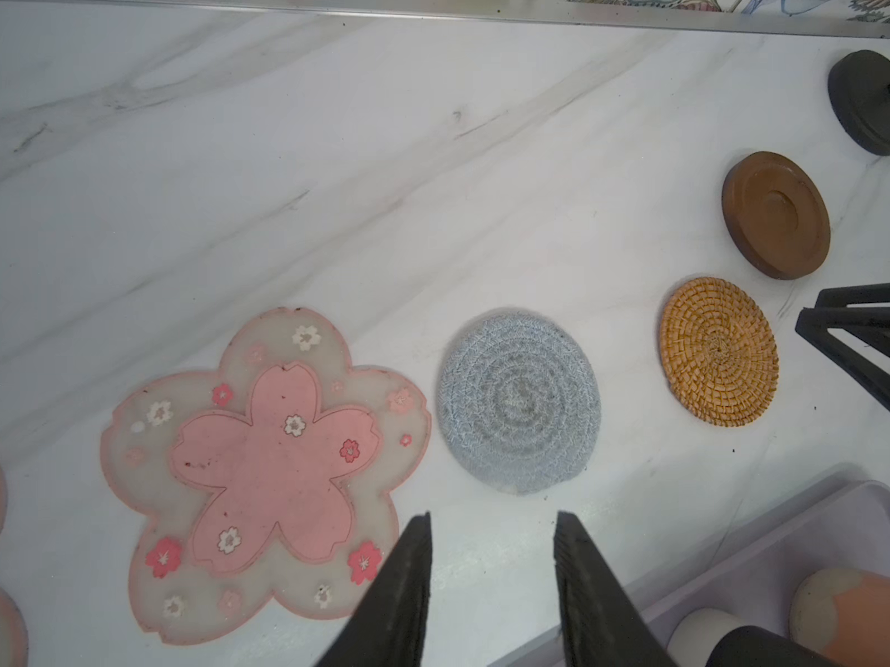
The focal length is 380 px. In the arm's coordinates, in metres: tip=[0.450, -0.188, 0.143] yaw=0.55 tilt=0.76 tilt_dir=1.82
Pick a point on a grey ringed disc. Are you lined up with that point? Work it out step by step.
Grey ringed disc: at (517, 404)
Where the gripper would land, going straight down: (435, 475)
Gap right in the picture ≈ 0.049 m
Gap up in the picture ≈ 0.038 m
Picture right, in the arm's axes = (cos(yaw), sin(yaw)) = (cos(0.55), sin(0.55)) = (0.853, 0.523)
Picture up, in the arm's axes = (-sin(yaw), cos(yaw)) = (-0.523, 0.853)
Move = gap right · picture right + gap up · picture up = 0.049 · (0.853, 0.523) + 0.038 · (-0.523, 0.853) = (0.022, 0.058) m
Target = tip + move = (0.450, -0.188) + (0.022, 0.058) = (0.472, -0.130) m
Length of the move = √(0.022² + 0.058²) = 0.062 m
Lined up (within 0.02 m)? 0.062 ≥ 0.02, so no
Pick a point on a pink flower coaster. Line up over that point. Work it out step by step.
Pink flower coaster: at (267, 469)
Where the gripper would land, going straight down: (435, 475)
Gap right in the picture ≈ -0.087 m
Gap up in the picture ≈ 0.006 m
Picture right, in the arm's axes = (cos(yaw), sin(yaw)) = (cos(0.55), sin(0.55)) = (0.853, 0.523)
Picture up, in the arm's axes = (-sin(yaw), cos(yaw)) = (-0.523, 0.853)
Move = gap right · picture right + gap up · picture up = -0.087 · (0.853, 0.523) + 0.006 · (-0.523, 0.853) = (-0.077, -0.040) m
Target = tip + move = (0.450, -0.188) + (-0.077, -0.040) = (0.373, -0.228) m
Length of the move = √((-0.077)² + (-0.040)²) = 0.087 m
Lined up before the move (within 0.02 m)? 0.087 ≥ 0.02, so no
